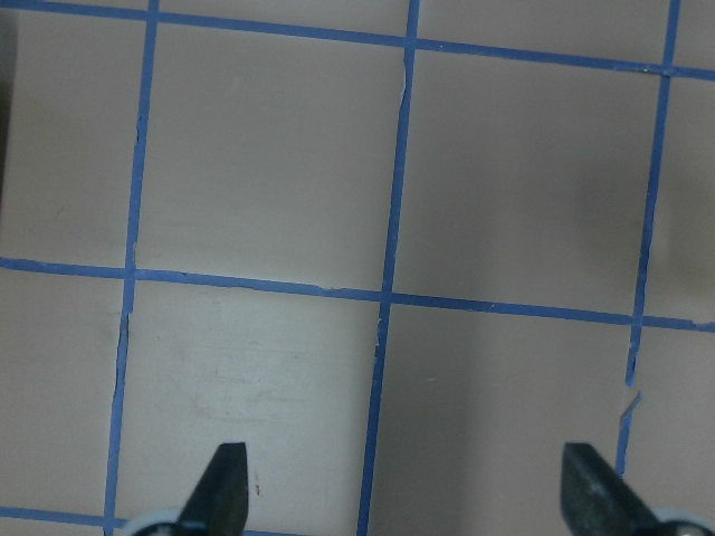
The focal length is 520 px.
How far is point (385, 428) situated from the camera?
49.6 cm

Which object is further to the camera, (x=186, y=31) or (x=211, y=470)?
(x=186, y=31)

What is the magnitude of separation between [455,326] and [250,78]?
292 mm

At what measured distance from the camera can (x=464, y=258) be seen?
1.590 ft

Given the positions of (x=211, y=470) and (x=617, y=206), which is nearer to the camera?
(x=211, y=470)

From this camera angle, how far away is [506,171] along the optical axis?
477 mm

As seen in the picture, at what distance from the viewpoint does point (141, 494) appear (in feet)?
1.630

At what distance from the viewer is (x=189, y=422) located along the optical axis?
1.613ft

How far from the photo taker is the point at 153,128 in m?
0.468

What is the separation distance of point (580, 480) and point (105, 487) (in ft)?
1.660

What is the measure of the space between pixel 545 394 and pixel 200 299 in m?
0.337

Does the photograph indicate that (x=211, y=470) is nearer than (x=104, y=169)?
Yes

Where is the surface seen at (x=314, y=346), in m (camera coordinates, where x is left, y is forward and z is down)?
(0.049, 0.488, 0.075)

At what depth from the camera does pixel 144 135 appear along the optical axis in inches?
18.45

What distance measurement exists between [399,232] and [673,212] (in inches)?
10.01

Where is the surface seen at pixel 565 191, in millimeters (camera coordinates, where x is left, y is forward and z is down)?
(-182, 479, -69)

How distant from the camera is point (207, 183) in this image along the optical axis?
47.4 centimetres

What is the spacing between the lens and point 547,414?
501 mm

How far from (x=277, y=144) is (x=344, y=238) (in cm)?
10.4

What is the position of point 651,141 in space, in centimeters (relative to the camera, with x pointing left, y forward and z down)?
(-26.0, 47.5, -11.4)

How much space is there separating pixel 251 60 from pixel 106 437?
0.374 metres
